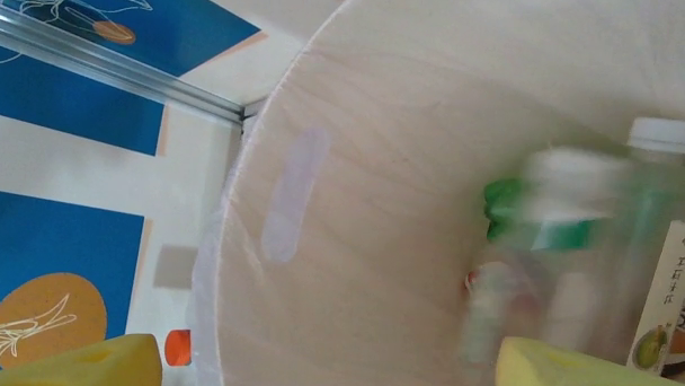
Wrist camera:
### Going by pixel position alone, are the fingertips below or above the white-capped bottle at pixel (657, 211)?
below

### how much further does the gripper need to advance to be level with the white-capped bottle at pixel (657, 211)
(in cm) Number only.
16.2

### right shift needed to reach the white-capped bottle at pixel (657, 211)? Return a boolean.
true

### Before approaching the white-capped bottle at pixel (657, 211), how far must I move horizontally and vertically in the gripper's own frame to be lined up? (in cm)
right: 19.6, then down: 5.2

